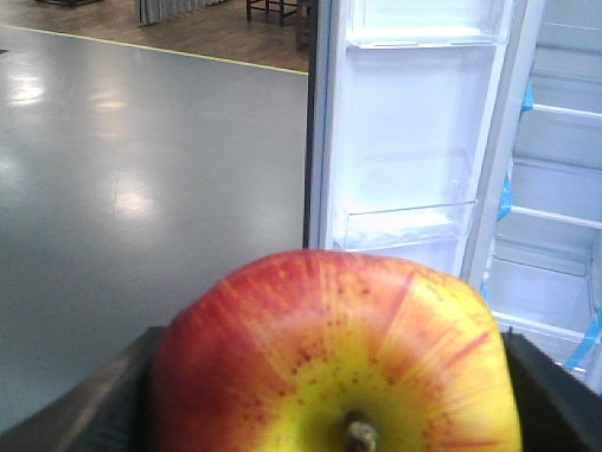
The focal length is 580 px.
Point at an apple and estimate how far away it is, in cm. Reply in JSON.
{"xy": [331, 389], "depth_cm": 9.4}
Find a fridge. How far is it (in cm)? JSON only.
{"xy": [510, 110], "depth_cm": 114.6}
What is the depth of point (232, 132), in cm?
341.3
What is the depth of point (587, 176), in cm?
166.5
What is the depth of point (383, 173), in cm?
111.5
